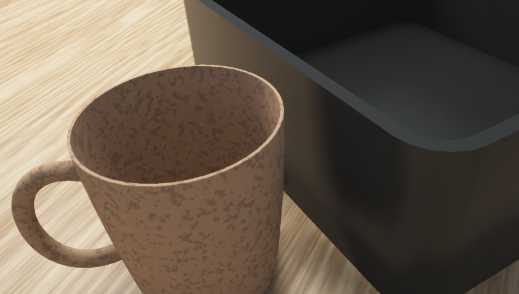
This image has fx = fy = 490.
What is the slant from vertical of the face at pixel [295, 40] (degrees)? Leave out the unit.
0
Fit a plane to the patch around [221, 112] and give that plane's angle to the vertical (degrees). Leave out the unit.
4
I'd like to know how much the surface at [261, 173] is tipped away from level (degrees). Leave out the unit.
88
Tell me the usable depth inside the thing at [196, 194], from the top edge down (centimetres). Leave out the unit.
10.0
